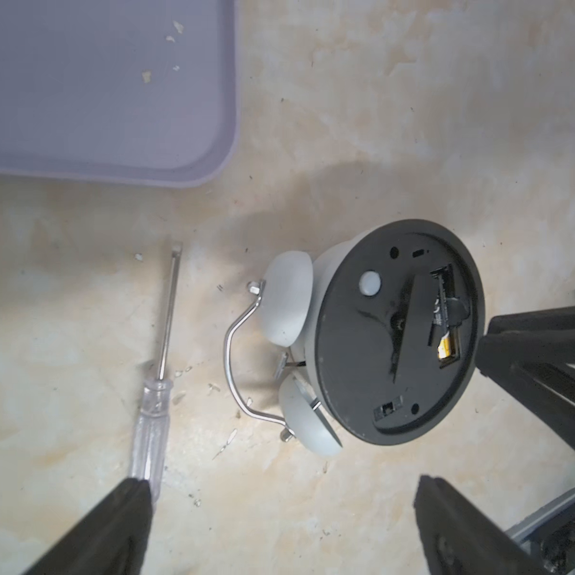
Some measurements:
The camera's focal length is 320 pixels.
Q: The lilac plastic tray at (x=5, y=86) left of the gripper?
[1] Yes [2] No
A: [1] Yes
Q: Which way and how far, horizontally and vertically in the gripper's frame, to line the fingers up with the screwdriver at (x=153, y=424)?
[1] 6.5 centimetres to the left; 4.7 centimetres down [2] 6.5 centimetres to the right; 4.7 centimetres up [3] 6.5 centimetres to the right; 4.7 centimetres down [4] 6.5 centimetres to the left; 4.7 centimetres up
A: [1] 6.5 centimetres to the left; 4.7 centimetres down
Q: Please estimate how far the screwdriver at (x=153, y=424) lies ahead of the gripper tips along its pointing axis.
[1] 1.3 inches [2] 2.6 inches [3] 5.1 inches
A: [2] 2.6 inches
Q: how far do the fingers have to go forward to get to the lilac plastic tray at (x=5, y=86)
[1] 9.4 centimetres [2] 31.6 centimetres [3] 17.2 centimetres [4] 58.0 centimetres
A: [1] 9.4 centimetres
